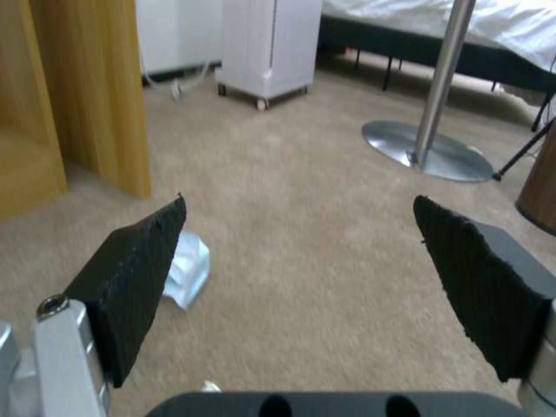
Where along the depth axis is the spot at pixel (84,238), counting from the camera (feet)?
1.9 feet.
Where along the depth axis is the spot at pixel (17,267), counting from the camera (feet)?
1.6 feet.
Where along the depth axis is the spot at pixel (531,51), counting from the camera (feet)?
5.3 feet.
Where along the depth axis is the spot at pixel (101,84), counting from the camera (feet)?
2.0 feet.
